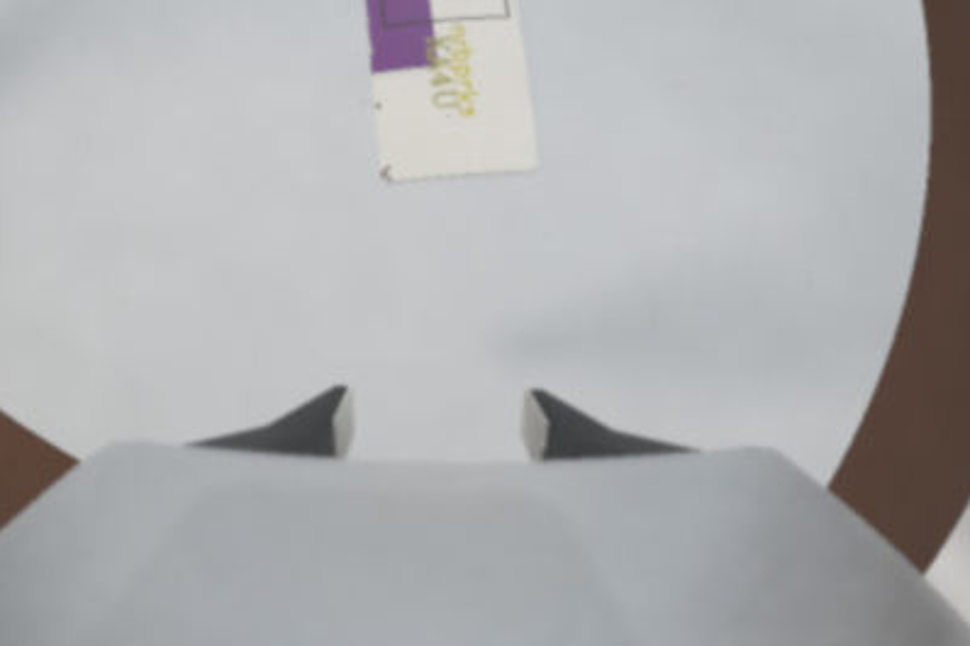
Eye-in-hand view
What vertical correction in the tool frame aligns the tool tip with the card? Round it. Spell it out.
up by ten centimetres
Should the end effector go left or right so it's aligned with the point at <106, 76>?
left
Tell me which is closer to the gripper: the point at <254, 40> or the point at <335, 286>.
the point at <335, 286>
What's the approach-axis offset to the card from the fingertips? Round it. Spell it out.
four centimetres
